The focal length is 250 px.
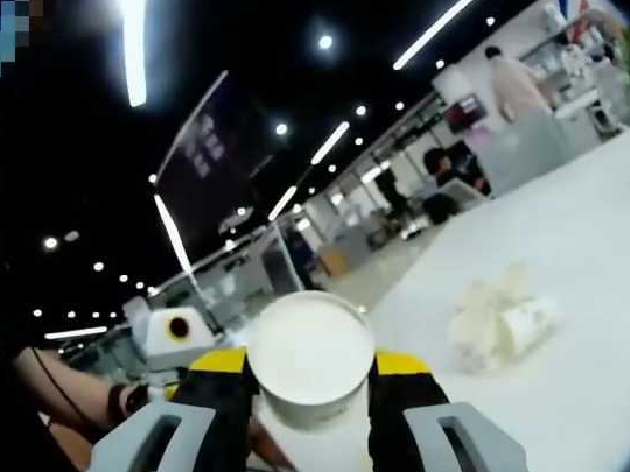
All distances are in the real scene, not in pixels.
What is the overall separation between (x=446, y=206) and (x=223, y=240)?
5.032m

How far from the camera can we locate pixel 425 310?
543 mm

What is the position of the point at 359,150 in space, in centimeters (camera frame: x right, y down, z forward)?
(107.8, -203.4, 561.5)

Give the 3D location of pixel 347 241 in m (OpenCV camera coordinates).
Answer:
(0.729, 0.131, 5.595)

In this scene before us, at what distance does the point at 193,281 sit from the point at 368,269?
13.605 ft

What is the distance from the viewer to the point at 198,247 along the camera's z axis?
5.672 m

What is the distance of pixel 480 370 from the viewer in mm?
260

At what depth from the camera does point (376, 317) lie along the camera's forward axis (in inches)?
27.09

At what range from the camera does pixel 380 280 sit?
12.403 ft

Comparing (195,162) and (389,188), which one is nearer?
(195,162)

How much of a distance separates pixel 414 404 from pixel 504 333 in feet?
0.916

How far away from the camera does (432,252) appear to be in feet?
2.966

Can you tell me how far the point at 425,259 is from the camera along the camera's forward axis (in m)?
0.890

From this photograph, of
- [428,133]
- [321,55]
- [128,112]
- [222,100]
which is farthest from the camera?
[428,133]

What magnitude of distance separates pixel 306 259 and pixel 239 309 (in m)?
2.064

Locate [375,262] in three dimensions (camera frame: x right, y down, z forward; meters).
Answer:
(1.223, 0.542, 4.921)

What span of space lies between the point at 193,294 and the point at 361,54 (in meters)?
6.103

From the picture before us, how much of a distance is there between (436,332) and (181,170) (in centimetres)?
92.8

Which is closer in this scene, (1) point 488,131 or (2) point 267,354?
(2) point 267,354

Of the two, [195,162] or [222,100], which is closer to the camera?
[222,100]

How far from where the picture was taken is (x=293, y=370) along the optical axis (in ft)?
0.280

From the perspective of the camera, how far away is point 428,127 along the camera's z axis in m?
4.824

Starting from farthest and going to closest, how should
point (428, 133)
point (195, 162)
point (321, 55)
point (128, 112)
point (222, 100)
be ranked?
point (428, 133)
point (321, 55)
point (128, 112)
point (195, 162)
point (222, 100)
